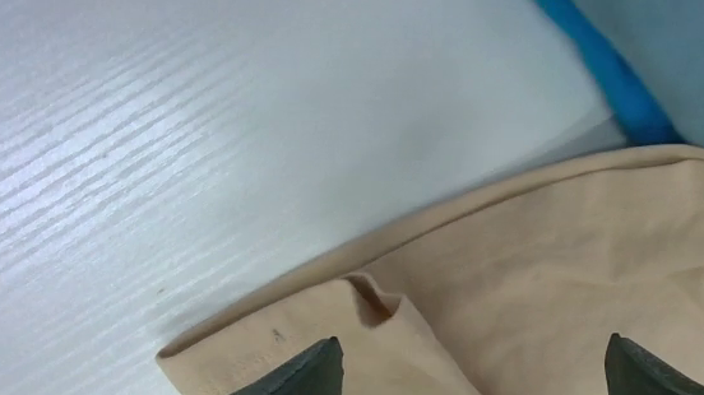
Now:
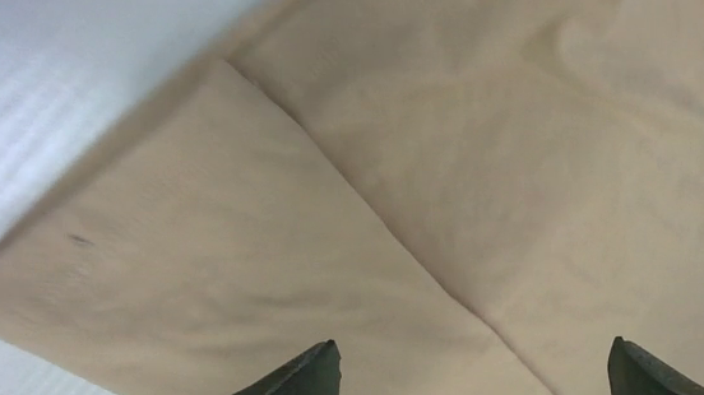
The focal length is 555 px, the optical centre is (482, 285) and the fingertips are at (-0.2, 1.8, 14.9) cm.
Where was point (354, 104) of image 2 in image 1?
[528, 282]
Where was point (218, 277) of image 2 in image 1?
[365, 393]
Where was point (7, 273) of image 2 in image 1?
[217, 348]
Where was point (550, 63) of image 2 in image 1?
[692, 287]
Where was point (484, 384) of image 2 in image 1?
out of view
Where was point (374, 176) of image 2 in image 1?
[518, 339]
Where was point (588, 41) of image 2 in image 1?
out of view
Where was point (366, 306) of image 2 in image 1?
out of view
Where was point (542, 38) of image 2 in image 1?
[695, 272]
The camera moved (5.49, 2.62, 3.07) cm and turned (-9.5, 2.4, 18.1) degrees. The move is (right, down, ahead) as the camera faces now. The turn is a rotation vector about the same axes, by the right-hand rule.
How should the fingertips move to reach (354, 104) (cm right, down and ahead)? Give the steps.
Same point in image 1: (528, 282)
Lens distortion: small
Corrected for the turn = (528, 282) rotated by (9.5, -2.4, -18.1) degrees = (488, 180)
Parallax in x = 488 − 354 = 134 px
Pixels from centre = 488 − 482 = 6 px
Depth = (focal length × move right − pixels from centre × move ahead) / parallax = (555 × 5.49 − 6 × 3.07) / 134 = (3046.95 − 18.42) / 134 = 3028.53 / 134 = 22.6 cm
Right of the camera = (x − centre x) × depth / focal length = (354 − 482) × 22.6 / 555 = -5.2 cm
Down from the camera = (y − centre y) × depth / focal length = (104 − 285) × 22.6 / 555 = -7.4 cm
Offset = (right, down, depth) − fingertips = (-5.2, -7.4, 22.6) − (-0.2, 1.8, 14.9) = (-5.0, -9.2, 7.7) cm
Is that point where the fingertips would close? no
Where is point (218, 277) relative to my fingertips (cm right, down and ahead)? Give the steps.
Same point in image 1: (365, 393)
Lens distortion: small
Corrected for the turn = (365, 393) rotated by (9.5, -2.4, -18.1) degrees = (368, 336)
Parallax in x = 368 − 218 = 150 px
Pixels from centre = 368 − 482 = -114 px
Depth = (focal length × move right − pixels from centre × move ahead) / parallax = (555 × 5.49 − (-114) × 3.07) / 150 = (3046.95 − (-349.98)) / 150 = 3396.93 / 150 = 22.6 cm
Right of the camera = (x − centre x) × depth / focal length = (218 − 482) × 22.6 / 555 = -10.8 cm
Down from the camera = (y − centre y) × depth / focal length = (277 − 285) × 22.6 / 555 = -0.3 cm
Offset = (right, down, depth) − fingertips = (-10.8, -0.3, 22.6) − (-0.2, 1.8, 14.9) = (-10.6, -2.1, 7.7) cm
Is that point where the fingertips would close? no
